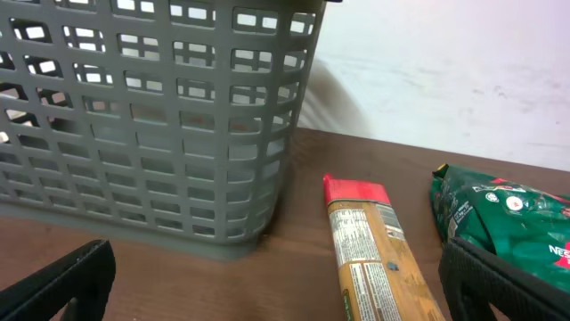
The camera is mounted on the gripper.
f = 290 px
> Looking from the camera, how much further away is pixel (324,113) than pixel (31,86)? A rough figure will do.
~411 millimeters.
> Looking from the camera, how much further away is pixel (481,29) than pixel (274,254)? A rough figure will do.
~175 millimeters.
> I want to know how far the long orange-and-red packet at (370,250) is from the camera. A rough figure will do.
~299 millimeters.
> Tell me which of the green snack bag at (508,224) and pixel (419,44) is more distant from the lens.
Pixel (419,44).
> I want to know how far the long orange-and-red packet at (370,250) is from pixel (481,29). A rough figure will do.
~450 millimeters.
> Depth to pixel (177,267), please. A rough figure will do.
~290 millimeters.
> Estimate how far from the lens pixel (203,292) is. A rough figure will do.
~271 millimeters.
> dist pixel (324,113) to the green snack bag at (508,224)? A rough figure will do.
~390 millimeters.
